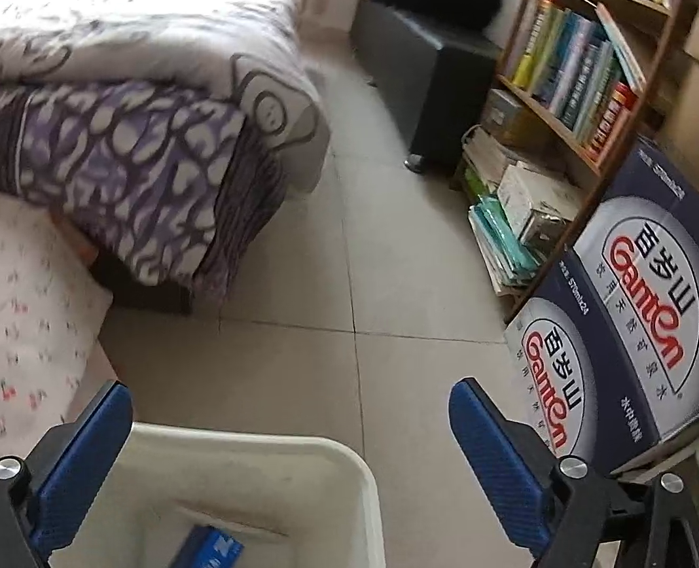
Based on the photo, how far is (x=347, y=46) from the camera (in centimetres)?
203.2

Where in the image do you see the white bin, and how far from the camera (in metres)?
(359,475), 0.264 metres

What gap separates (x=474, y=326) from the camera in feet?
2.53

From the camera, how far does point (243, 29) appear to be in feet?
1.59

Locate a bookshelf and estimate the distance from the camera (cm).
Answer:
[595, 43], 58.2 cm

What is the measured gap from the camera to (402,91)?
1.13 metres

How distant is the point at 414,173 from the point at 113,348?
0.91 metres

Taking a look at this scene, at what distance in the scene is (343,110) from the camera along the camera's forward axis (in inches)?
52.66

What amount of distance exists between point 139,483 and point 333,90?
1.50m

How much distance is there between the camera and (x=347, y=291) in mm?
748

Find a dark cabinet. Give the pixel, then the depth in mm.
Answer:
(425, 56), 928 mm

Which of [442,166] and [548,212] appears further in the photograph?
[442,166]

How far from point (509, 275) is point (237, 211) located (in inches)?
20.49

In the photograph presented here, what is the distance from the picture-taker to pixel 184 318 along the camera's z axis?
613 mm

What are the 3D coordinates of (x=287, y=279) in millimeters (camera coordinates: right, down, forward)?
(-112, -9, 729)

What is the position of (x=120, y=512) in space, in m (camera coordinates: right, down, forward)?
(-0.212, 0.226, 0.299)

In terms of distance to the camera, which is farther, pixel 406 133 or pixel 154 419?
pixel 406 133

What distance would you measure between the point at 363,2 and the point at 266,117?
1713 millimetres

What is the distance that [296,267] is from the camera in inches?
29.75

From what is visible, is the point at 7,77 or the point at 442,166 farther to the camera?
the point at 442,166
